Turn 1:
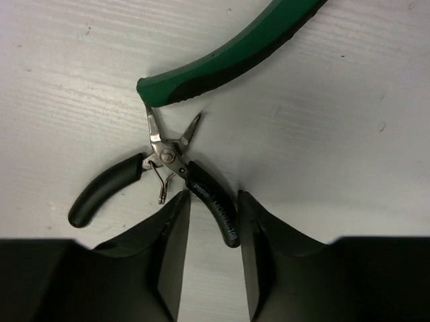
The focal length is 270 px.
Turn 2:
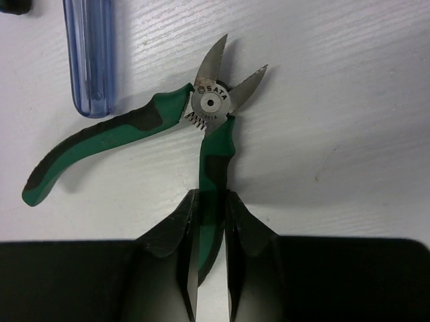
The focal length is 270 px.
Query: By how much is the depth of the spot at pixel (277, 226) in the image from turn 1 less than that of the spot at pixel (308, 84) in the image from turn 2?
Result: 2.9 centimetres
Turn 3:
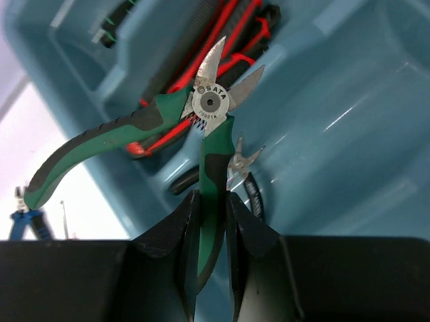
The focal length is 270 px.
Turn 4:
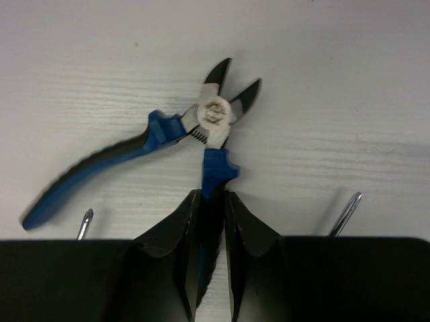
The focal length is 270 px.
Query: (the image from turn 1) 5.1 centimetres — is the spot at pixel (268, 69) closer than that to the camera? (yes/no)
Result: no
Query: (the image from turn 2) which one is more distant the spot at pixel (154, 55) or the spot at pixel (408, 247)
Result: the spot at pixel (154, 55)
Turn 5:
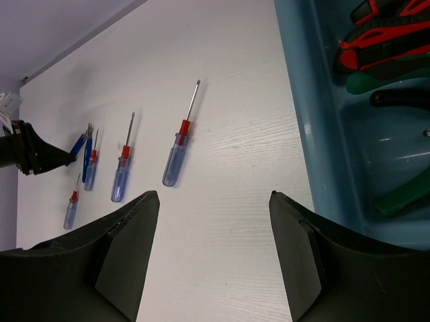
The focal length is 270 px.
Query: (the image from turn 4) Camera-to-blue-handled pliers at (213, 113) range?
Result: roughly 13.1 centimetres
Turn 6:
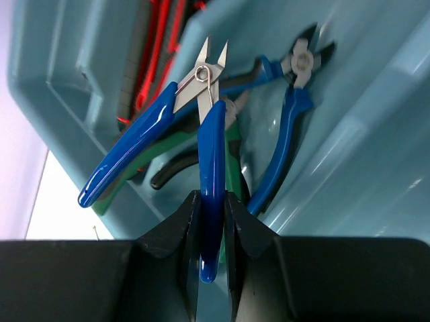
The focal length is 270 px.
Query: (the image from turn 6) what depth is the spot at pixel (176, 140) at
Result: roughly 20.7 centimetres
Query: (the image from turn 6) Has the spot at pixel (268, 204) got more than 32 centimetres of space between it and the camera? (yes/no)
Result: no
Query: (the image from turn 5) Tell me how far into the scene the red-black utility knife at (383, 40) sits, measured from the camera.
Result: roughly 20.2 centimetres
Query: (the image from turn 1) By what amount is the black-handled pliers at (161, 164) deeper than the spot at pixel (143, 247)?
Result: roughly 6.6 centimetres
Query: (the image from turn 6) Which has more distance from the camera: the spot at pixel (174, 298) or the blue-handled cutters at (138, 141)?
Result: the blue-handled cutters at (138, 141)
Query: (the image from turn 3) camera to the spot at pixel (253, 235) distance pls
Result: roughly 8.2 centimetres
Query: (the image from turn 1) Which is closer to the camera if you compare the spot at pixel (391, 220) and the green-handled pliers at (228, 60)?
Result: the green-handled pliers at (228, 60)
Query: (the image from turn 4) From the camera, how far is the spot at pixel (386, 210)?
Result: roughly 14.3 centimetres
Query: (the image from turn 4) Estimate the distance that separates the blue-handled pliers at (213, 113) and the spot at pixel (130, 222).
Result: roughly 8.3 centimetres
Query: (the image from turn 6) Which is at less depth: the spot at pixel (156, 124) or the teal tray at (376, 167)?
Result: the spot at pixel (156, 124)
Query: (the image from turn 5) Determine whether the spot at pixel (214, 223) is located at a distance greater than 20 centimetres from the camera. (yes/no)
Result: yes
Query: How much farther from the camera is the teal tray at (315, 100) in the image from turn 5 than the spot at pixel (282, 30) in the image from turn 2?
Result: 9.3 centimetres
